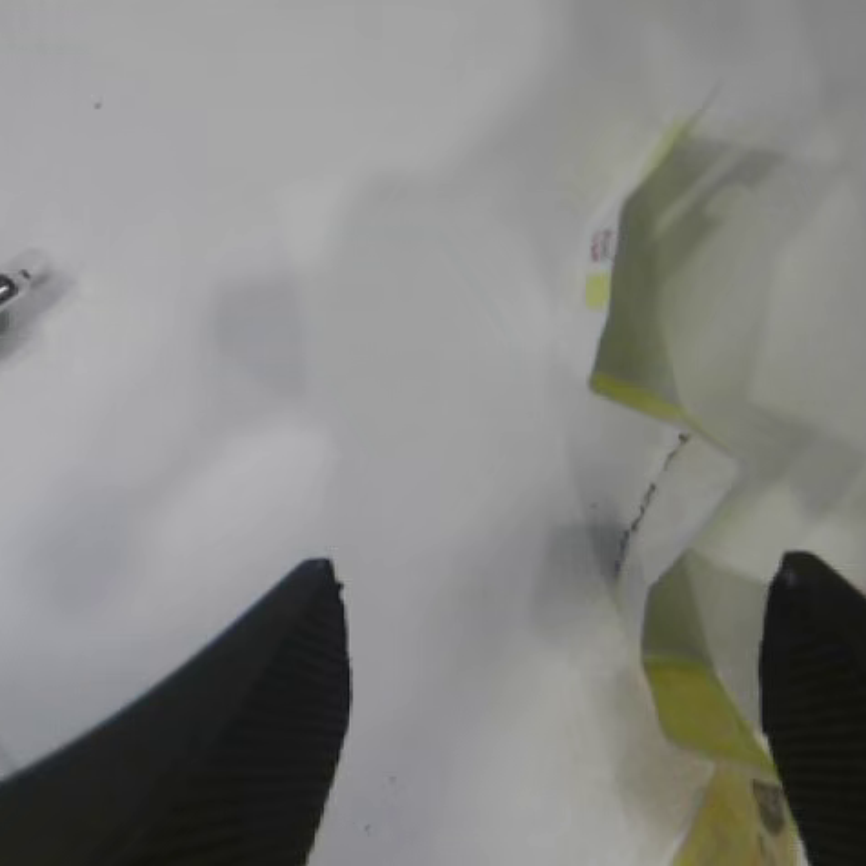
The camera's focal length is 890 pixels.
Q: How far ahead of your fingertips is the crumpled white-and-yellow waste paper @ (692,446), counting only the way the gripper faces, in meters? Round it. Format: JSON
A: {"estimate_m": 0.04}
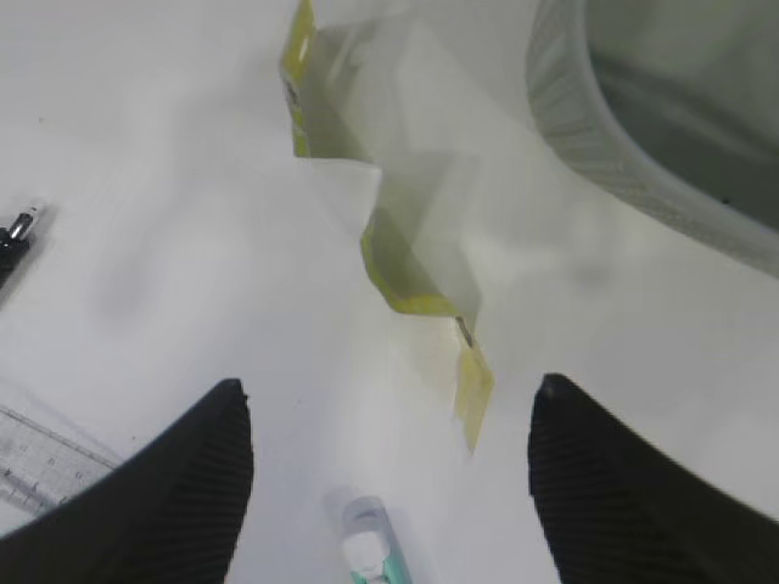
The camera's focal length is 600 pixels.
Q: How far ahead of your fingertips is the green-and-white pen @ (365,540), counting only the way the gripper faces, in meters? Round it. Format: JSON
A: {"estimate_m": 0.05}
